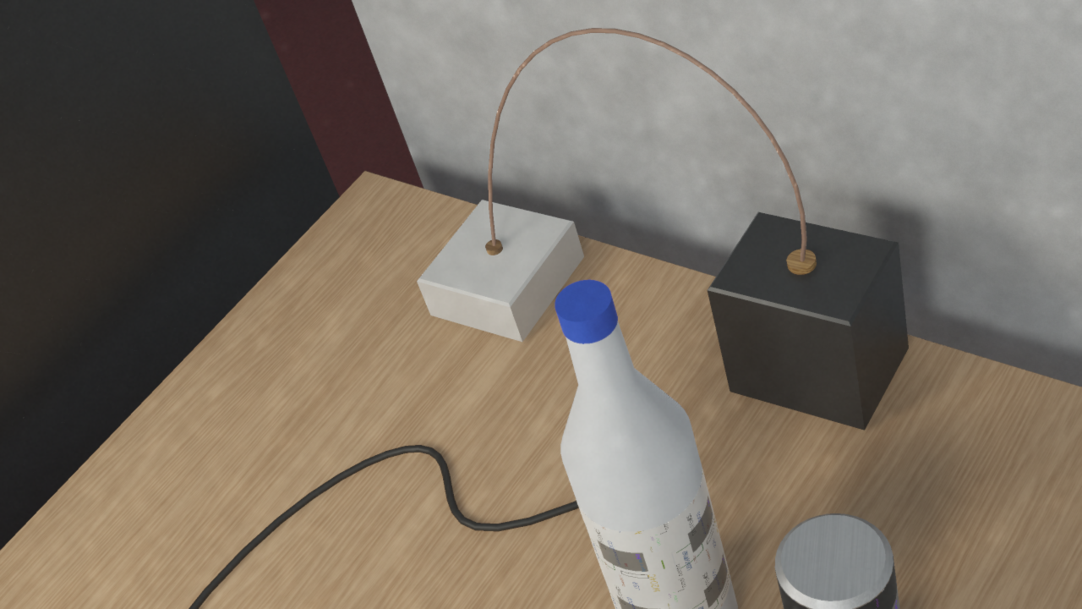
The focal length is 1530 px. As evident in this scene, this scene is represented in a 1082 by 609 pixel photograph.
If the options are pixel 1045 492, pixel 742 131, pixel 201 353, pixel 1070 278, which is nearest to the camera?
pixel 1045 492

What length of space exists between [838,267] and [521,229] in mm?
299

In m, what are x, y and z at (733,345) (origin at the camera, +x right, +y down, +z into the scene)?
(0.135, 0.029, 1.075)

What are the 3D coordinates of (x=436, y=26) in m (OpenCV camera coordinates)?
(-0.089, -0.237, 1.304)

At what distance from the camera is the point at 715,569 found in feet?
3.041

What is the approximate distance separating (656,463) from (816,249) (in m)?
0.270

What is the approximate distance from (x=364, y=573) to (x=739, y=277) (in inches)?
13.24

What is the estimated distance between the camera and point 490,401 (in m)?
1.170

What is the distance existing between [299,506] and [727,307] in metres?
0.352

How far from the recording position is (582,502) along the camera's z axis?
0.874 m

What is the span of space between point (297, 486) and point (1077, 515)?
557 millimetres

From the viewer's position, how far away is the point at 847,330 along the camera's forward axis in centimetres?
99.6

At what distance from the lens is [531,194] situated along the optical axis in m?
1.403

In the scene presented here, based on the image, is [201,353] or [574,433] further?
[201,353]

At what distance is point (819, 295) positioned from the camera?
1014mm

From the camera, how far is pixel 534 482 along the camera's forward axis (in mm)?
1105

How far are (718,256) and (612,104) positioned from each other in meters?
0.166

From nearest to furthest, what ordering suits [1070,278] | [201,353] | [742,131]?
[1070,278]
[742,131]
[201,353]

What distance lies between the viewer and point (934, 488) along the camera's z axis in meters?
1.021

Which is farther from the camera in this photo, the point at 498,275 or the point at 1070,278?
the point at 498,275

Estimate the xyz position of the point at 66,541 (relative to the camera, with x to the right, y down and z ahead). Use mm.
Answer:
(-364, 182, 1172)

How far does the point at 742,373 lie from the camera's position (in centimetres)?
109.3

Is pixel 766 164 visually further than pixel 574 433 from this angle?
Yes
